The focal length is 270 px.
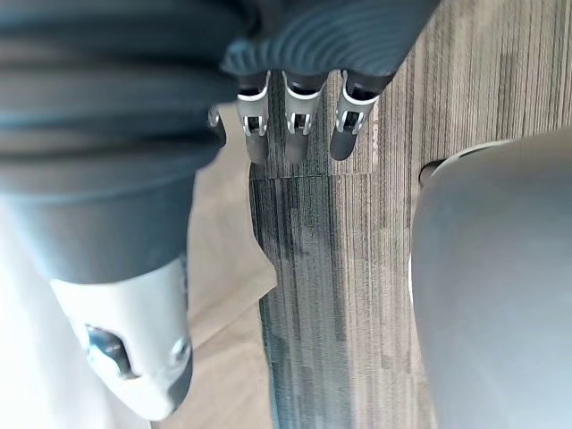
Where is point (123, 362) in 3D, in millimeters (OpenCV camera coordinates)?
(-43, 38, 75)

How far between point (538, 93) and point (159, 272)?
27.52 inches

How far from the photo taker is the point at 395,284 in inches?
24.73

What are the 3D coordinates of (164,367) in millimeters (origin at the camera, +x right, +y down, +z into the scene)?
(-35, 44, 82)

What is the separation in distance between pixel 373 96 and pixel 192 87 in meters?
0.090

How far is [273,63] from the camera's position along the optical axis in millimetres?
68

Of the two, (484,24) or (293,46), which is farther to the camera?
(484,24)

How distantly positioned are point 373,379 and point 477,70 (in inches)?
28.62

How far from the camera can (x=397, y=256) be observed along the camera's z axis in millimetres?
616

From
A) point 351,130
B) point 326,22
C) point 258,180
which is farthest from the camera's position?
point 258,180

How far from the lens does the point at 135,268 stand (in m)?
0.064

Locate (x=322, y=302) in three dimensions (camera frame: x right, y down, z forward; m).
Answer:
(0.114, 0.204, 0.708)

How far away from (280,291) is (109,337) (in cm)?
69.7

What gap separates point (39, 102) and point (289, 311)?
75.6 centimetres

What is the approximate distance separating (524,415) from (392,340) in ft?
1.926

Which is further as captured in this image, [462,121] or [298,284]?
[298,284]

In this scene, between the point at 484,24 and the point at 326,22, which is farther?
the point at 484,24

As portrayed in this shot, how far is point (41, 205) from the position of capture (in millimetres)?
52

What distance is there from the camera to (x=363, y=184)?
0.616 metres

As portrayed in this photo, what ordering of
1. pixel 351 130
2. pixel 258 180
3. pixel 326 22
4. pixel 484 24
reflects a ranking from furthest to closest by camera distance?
pixel 258 180 > pixel 484 24 > pixel 351 130 > pixel 326 22

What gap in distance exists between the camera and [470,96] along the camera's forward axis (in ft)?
1.694

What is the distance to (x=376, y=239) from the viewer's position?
626 millimetres

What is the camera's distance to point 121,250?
61mm
